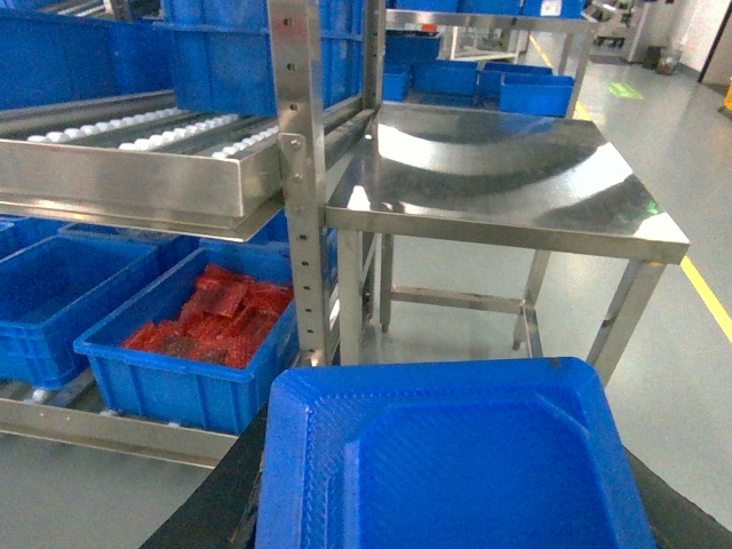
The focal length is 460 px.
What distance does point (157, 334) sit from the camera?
96.9 cm

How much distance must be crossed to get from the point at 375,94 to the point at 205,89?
0.425m

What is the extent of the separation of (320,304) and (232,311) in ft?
1.285

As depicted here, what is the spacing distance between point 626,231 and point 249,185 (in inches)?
21.36

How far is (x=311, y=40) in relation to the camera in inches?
22.13

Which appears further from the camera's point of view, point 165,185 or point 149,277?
point 149,277

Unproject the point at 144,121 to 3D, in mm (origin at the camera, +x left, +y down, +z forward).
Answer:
(458, -327, 911)

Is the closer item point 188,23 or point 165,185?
point 165,185

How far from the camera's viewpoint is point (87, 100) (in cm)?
95.0

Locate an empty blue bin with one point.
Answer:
[52, 287]

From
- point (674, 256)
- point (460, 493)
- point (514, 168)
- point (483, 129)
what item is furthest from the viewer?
point (483, 129)

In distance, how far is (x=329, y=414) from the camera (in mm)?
67

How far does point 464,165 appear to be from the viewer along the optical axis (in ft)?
2.936

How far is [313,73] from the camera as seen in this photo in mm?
584

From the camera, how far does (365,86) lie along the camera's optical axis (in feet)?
3.859

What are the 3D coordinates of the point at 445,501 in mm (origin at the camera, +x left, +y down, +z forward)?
(-9, 28, 60)

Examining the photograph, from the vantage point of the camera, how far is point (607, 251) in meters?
0.686
